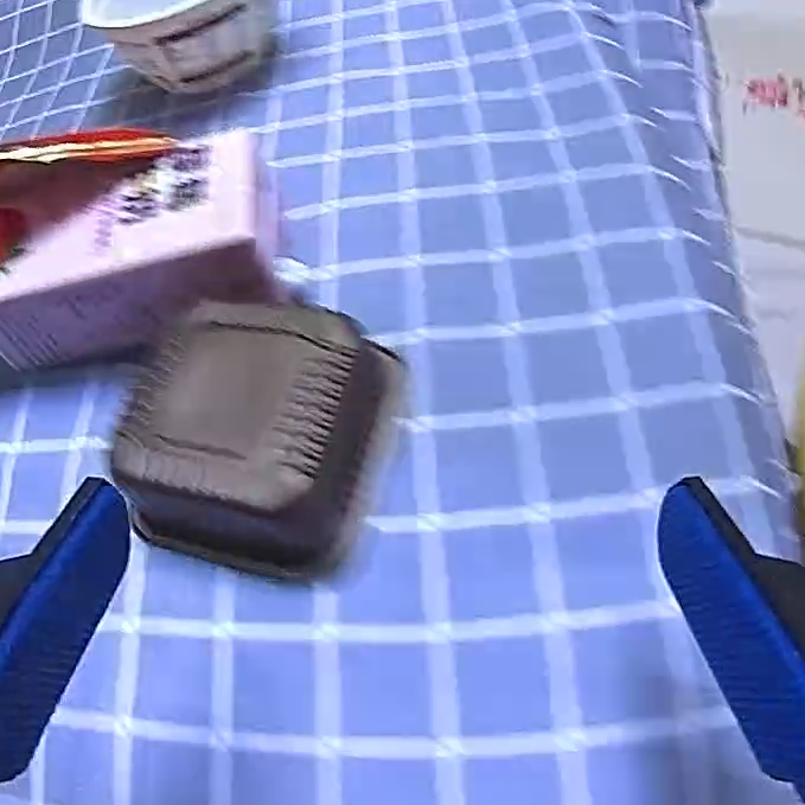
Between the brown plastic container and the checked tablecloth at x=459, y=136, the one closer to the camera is the brown plastic container.
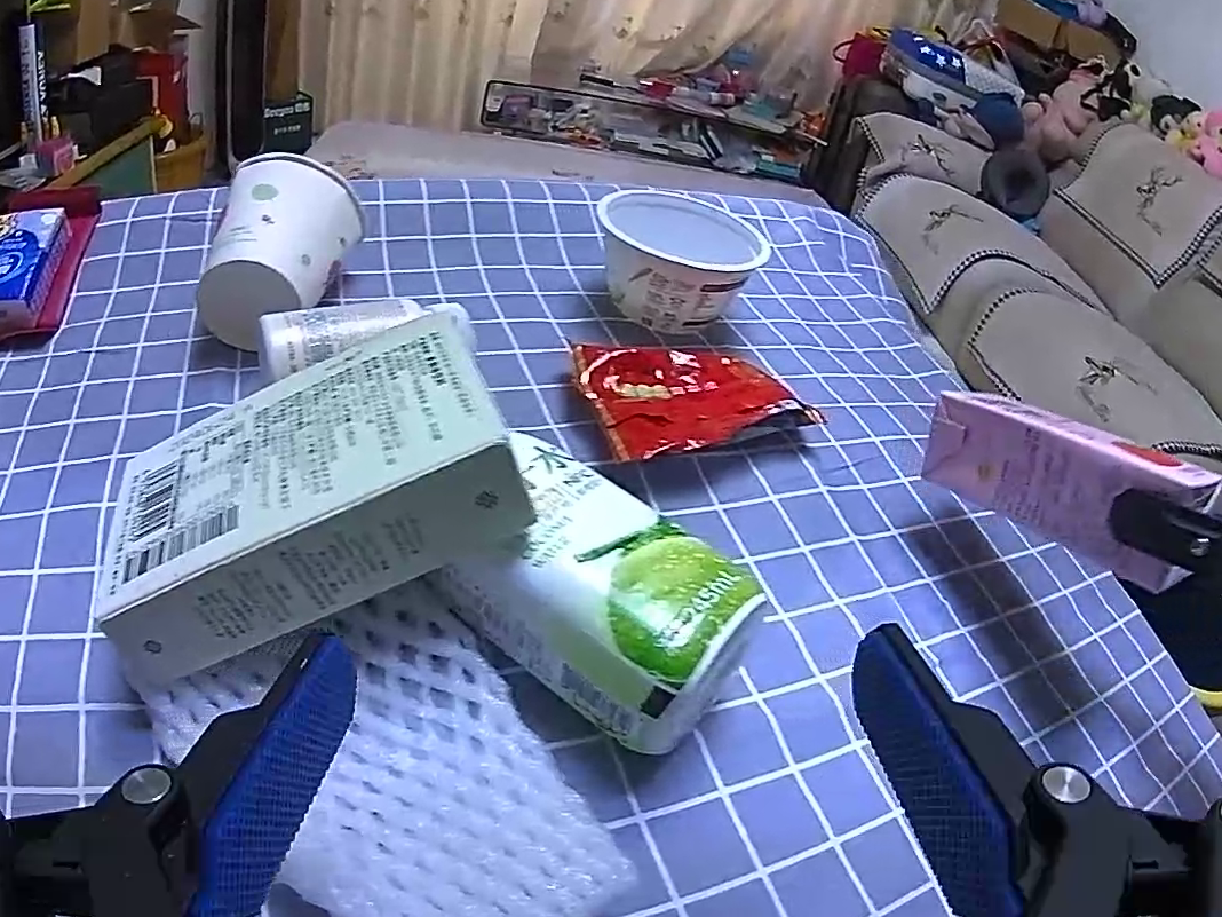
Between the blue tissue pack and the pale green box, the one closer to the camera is the pale green box.
